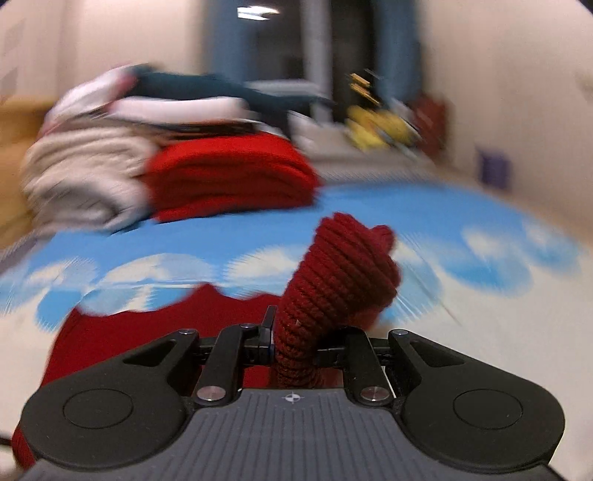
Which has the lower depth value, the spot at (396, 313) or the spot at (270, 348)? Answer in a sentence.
Weighing the spot at (396, 313) against the spot at (270, 348) for camera distance, the nearer is the spot at (270, 348).

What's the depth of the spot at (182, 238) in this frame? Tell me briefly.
The spot at (182, 238) is at a depth of 73.9 cm.

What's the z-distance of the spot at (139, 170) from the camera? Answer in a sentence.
The spot at (139, 170) lies at roughly 83.2 cm from the camera.

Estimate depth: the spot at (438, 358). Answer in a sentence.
The distance from the camera to the spot at (438, 358) is 7.4 cm.

